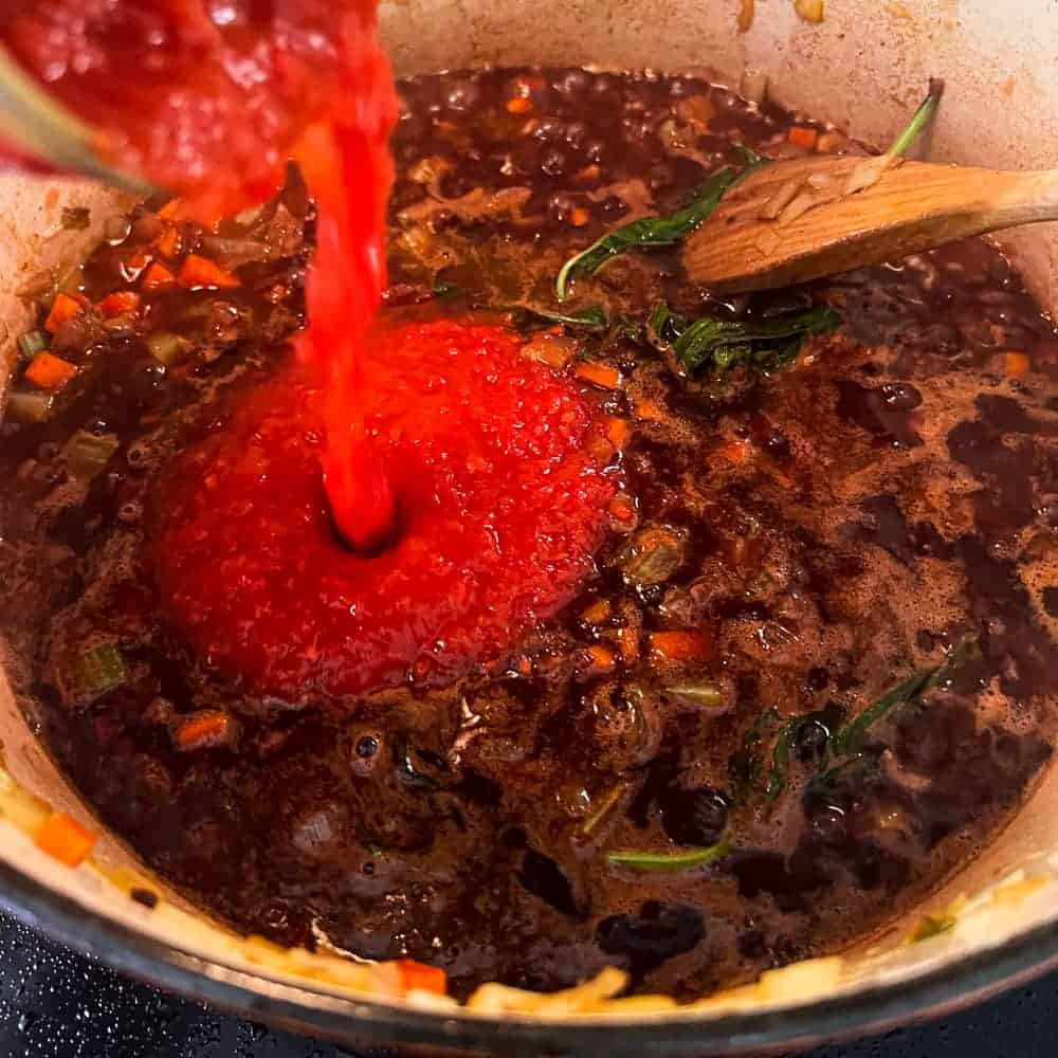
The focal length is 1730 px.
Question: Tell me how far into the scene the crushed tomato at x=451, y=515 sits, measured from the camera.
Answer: 40 cm from the camera.

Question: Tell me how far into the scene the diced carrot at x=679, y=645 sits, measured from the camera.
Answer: 39 cm from the camera.

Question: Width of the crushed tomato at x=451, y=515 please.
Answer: Just about 11 cm.

